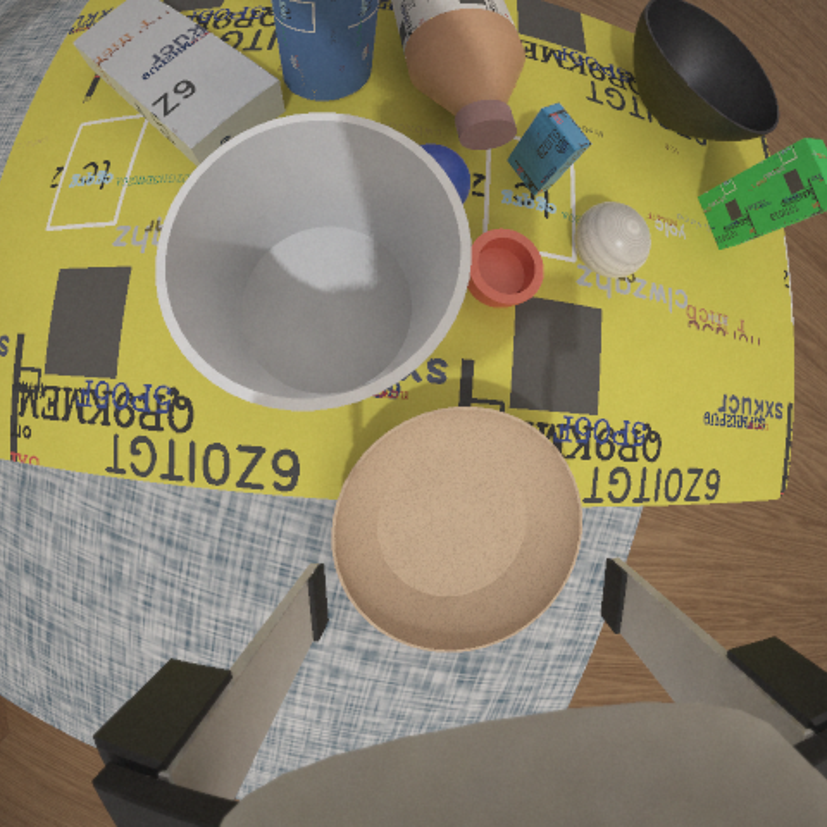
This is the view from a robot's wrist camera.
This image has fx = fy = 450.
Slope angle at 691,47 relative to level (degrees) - 63°
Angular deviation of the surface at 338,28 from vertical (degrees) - 0°
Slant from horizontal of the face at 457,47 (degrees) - 41°
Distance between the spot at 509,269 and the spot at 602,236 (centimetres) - 5.2 centimeters
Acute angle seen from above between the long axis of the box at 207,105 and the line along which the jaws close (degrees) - 44°
